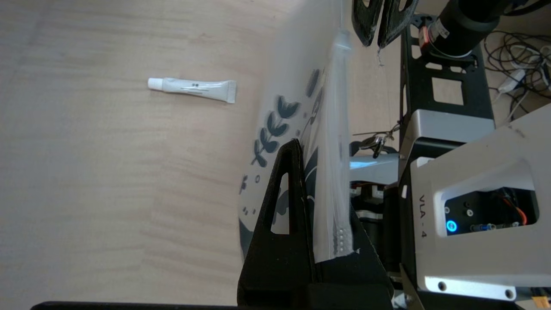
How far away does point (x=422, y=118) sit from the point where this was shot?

about 459 mm

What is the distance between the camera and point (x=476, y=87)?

about 500 mm

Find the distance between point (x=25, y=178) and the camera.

about 208 mm

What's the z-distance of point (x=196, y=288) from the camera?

about 200 mm

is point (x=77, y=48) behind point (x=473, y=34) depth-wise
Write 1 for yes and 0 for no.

0

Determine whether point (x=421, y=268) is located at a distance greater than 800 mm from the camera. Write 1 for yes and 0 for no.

0

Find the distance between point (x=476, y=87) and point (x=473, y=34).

about 99 mm

